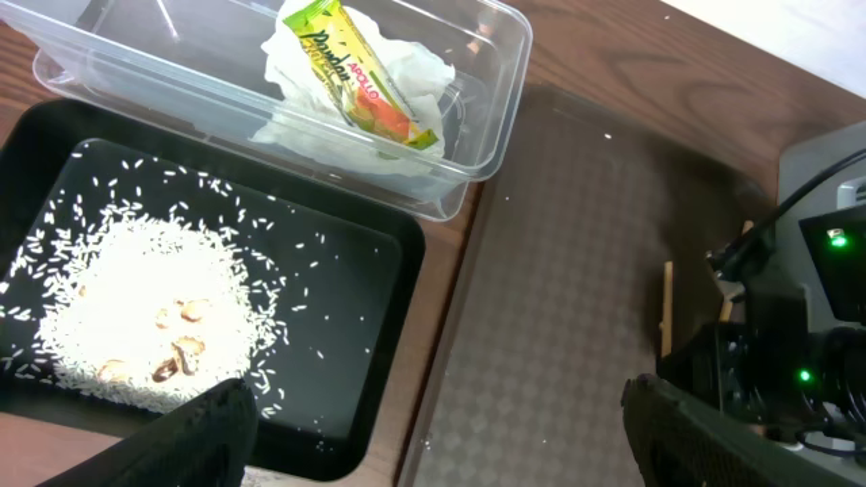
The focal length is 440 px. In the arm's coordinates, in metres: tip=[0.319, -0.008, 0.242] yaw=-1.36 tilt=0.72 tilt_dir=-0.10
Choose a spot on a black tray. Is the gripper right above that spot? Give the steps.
Black tray: pixel (314, 437)
Where the gripper would land: (346, 358)
Error right in the image ≈ -0.020 m
Error up in the image ≈ -0.055 m
Image right, in the arm's axes = (cos(yaw), sin(yaw)) = (cos(-1.36), sin(-1.36)) = (0.209, -0.978)
Image up, in the arm's axes = (-sin(yaw), cos(yaw)) = (0.978, 0.209)
Move = error right × image right + error up × image up = -0.020 × (0.209, -0.978) + (-0.055) × (0.978, 0.209) = (-0.058, 0.008) m
New position = tip + move = (0.319, -0.008) + (-0.058, 0.008) = (0.261, 0.000) m
Length of the move = √((-0.058)² + 0.008²) = 0.059 m
Lined up (within 0.02 m)? 0.059 ≥ 0.02, so no
